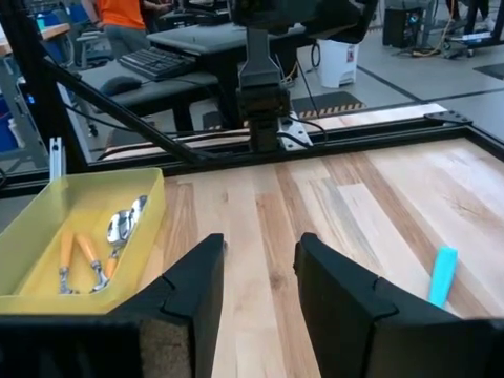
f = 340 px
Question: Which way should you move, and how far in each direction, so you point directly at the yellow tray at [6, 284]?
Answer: 28.5 centimetres left, 20.0 centimetres down

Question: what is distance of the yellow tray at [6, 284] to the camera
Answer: 42.1 centimetres

